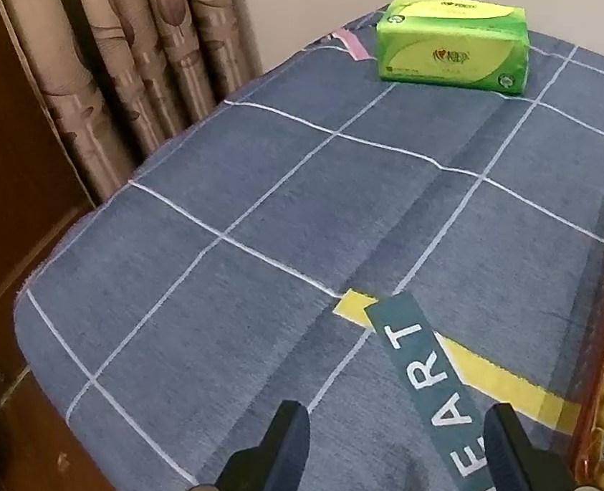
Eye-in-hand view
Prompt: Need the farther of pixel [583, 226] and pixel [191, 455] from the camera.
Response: pixel [583, 226]

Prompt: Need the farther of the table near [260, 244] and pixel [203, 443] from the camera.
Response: the table near [260, 244]

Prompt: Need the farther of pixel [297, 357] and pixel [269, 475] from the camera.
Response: pixel [297, 357]

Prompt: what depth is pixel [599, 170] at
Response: approx. 0.271 m

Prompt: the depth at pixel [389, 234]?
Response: approx. 0.262 m

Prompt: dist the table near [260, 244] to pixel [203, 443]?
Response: approx. 0.127 m

